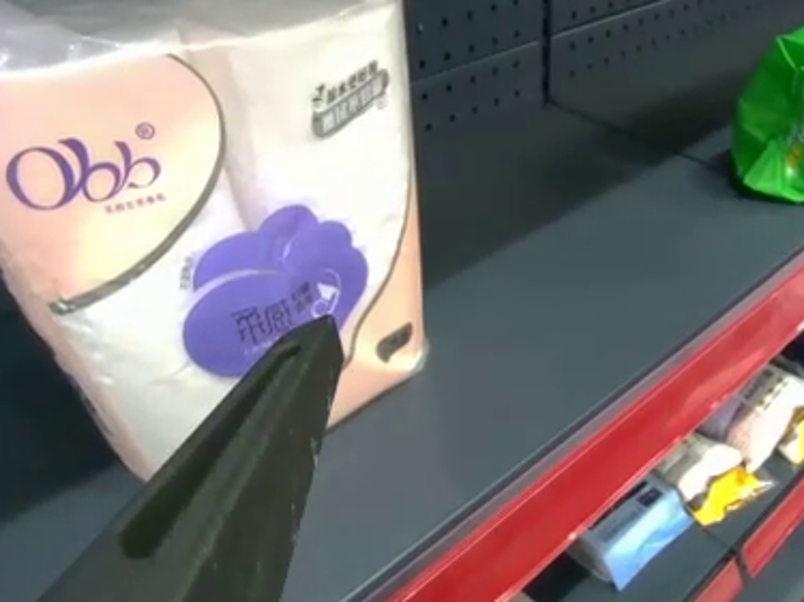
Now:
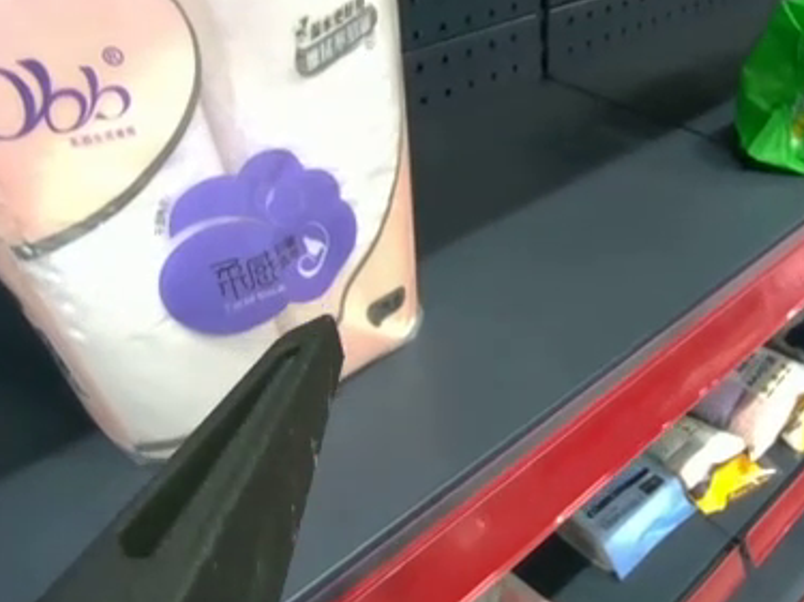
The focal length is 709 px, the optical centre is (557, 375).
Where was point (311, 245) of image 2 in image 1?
[325, 290]
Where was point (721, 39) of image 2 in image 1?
[719, 61]
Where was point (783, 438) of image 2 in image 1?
[780, 450]
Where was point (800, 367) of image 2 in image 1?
[797, 380]
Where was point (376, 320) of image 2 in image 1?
[384, 355]
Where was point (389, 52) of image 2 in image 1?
[399, 108]
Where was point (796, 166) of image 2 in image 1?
[791, 195]
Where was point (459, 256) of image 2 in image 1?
[464, 286]
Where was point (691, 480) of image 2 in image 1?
[689, 493]
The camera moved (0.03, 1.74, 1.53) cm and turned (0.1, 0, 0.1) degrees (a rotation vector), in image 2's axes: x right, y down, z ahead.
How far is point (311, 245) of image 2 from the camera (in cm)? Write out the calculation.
In image 1: (325, 290)
Lens distortion: small
With the camera's turn undone = (325, 290) rotated by (-0.1, 0, -0.1) degrees = (325, 292)
Disparity in y = 292 - 245 = 47 px
Pixels from centre = 292 - 375 = -83 px
Depth = (focal length × move down - pixels from centre × move ahead) / disparity = (709 × 1.74 - (-83) × 1.53) / 47 = (1233.66 - (-126.99)) / 47 = 1360.65 / 47 = 29.0 cm
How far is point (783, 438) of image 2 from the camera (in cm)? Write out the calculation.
In image 1: (780, 450)
Lens distortion: small
With the camera's turn undone = (780, 450) rotated by (-0.1, 0, -0.1) degrees = (780, 451)
Disparity in y = 451 - 438 = 13 px
Pixels from centre = 451 - 375 = 76 px
Depth = (focal length × move down - pixels from centre × move ahead) / disparity = (709 × 1.74 - 76 × 1.53) / 13 = (1233.66 - 116.28) / 13 = 1117.38 / 13 = 86.0 cm
